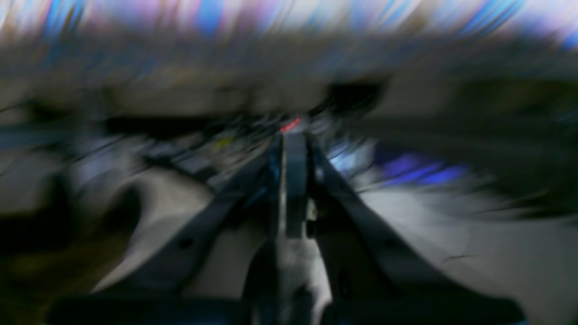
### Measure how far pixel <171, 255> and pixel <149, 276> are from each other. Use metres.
0.006 m.

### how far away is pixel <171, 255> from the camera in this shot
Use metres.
0.059 m.

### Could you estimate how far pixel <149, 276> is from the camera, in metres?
0.053 m.

